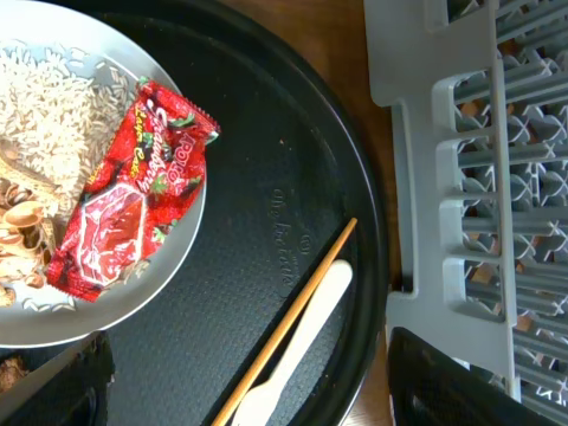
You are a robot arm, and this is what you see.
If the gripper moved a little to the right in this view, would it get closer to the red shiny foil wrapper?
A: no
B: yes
A
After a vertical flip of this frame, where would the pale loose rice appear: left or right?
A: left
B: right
A
